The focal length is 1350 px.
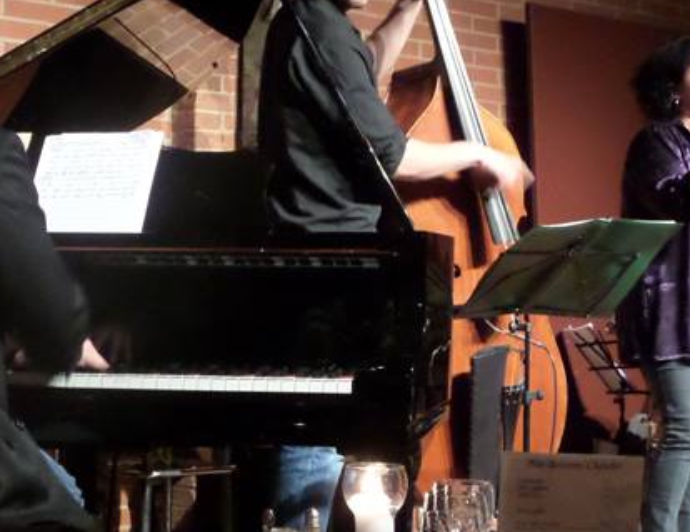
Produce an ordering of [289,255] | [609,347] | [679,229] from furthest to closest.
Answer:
[609,347] → [679,229] → [289,255]

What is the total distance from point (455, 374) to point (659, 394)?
644 millimetres

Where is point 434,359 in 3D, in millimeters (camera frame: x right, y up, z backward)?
(184, -192, -2784)

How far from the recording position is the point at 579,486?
57.5 inches

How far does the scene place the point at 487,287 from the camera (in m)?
3.11

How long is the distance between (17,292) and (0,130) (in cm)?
26

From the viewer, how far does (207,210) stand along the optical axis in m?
3.12

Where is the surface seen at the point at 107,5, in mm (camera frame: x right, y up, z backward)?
(-478, 524, -2706)

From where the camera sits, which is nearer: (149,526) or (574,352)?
(149,526)

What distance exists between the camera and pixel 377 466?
6.83ft

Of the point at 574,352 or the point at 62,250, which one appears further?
the point at 574,352

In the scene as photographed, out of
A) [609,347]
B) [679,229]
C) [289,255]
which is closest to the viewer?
[289,255]

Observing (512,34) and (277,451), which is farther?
(512,34)

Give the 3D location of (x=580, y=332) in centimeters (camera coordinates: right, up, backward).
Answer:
(94, -27, -539)

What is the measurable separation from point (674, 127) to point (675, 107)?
132mm

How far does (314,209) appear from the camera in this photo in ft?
10.4

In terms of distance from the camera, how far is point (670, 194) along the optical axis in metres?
3.85

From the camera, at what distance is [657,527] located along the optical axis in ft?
12.7

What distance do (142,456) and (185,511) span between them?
0.52 meters

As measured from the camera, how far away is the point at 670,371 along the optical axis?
12.6 feet

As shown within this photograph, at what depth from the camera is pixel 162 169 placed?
3.25m

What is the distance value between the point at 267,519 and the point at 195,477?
95.3 inches

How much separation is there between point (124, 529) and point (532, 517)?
132 inches
